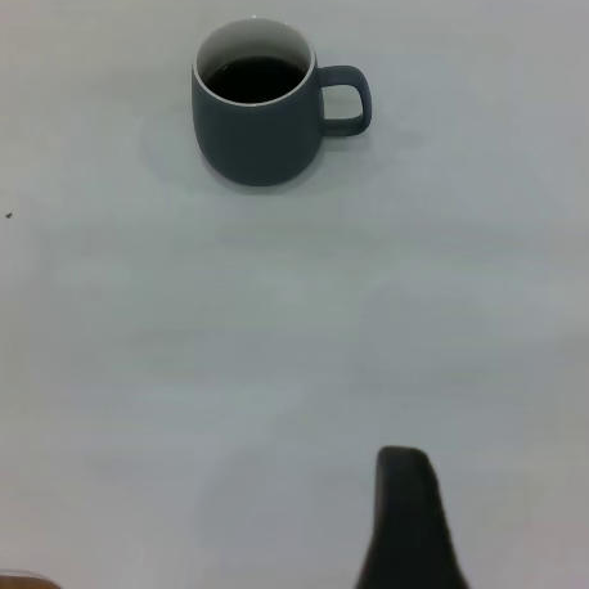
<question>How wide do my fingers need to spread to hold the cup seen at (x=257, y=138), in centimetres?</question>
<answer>10.2</answer>
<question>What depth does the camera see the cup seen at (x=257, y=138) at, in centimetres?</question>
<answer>52.7</answer>
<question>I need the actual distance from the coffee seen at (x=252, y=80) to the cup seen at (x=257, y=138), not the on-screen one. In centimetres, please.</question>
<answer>6.7</answer>
